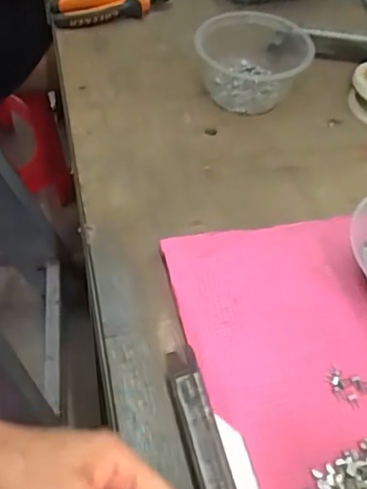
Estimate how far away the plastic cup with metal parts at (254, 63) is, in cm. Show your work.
Opposite edges: (195, 50), (314, 50)
Physical span ~ 12.7 cm
Span in pixels = 314 - 195 = 119 px
Focal length ~ 570 px
Distance from the camera = focal length * physical span / span in pixels = 570 * 12.7 / 119 = 60.8 cm
